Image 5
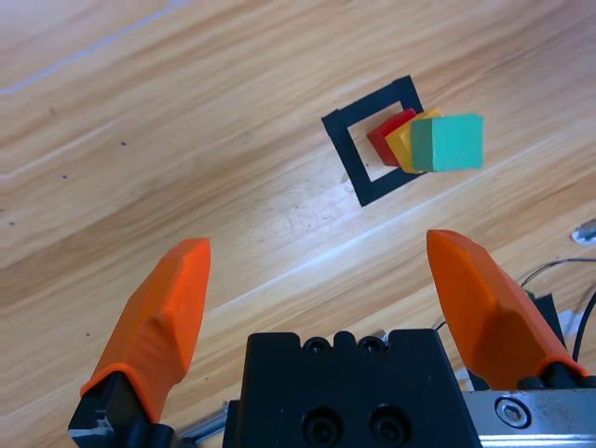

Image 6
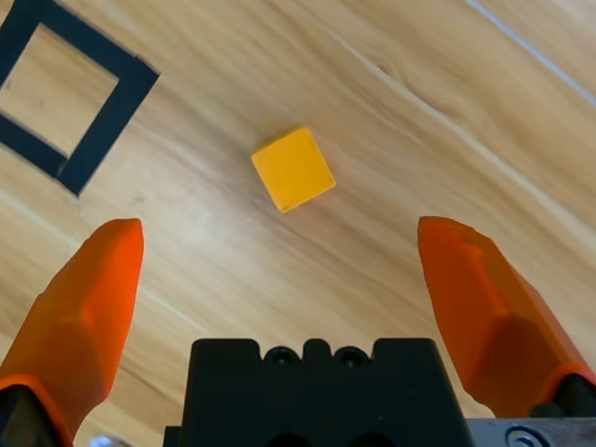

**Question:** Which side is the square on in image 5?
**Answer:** Right.

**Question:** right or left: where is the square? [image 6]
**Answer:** Left.

